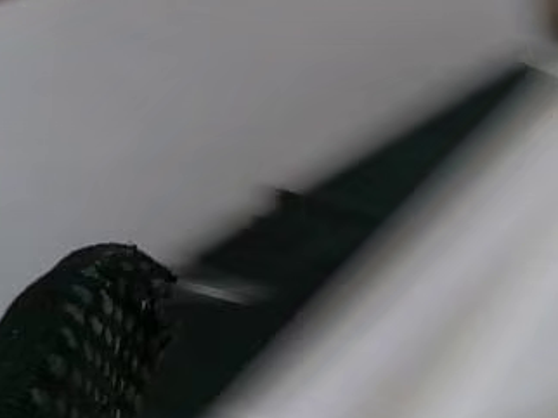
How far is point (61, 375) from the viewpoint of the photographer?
0.070 m

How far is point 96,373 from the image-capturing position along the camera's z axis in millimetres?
76

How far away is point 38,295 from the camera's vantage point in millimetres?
81

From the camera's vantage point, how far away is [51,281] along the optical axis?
84mm

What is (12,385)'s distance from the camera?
2.57 inches

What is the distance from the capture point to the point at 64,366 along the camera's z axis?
7.1 cm

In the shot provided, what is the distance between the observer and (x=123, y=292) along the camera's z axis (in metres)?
0.087

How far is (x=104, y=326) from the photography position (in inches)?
3.15
